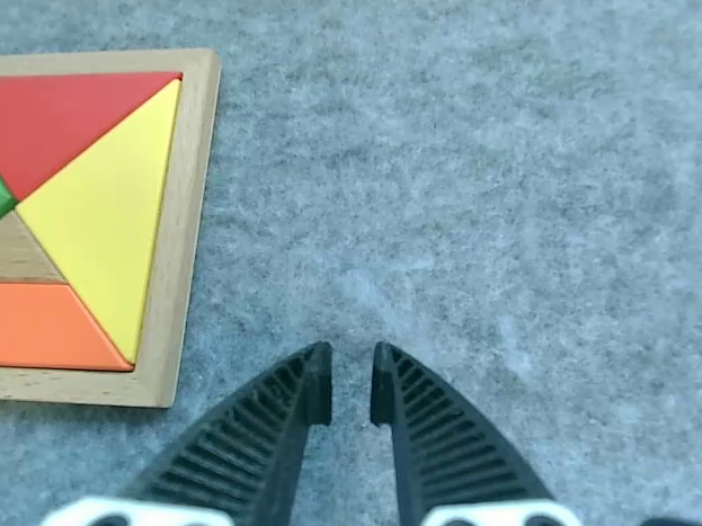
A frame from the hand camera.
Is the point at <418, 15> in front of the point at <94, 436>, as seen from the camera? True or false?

False

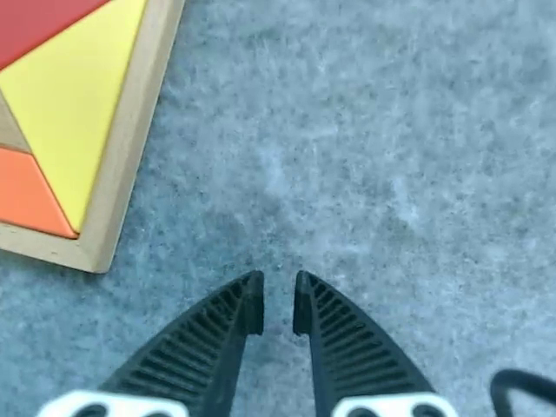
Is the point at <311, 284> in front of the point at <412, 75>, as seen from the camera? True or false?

True

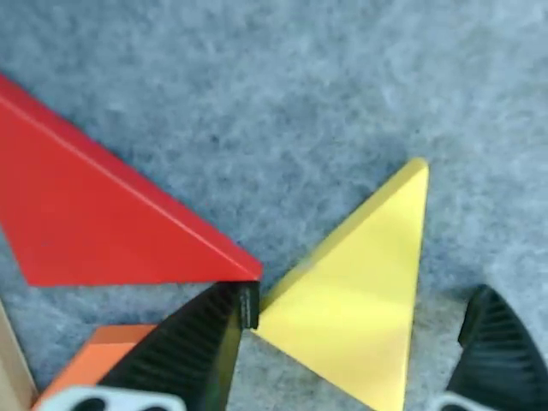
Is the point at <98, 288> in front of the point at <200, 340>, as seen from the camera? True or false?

False

